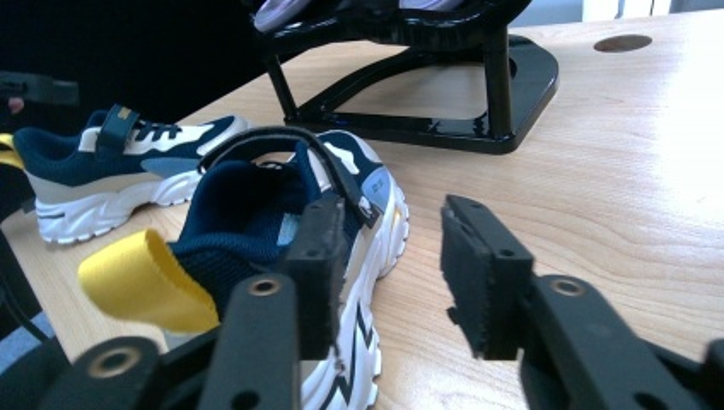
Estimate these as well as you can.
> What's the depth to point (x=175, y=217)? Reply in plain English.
Approximately 34.4 centimeters.
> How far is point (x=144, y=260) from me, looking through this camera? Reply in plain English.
I'd say 9.3 centimeters.
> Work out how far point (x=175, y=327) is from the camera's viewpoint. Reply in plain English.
11.3 centimeters.
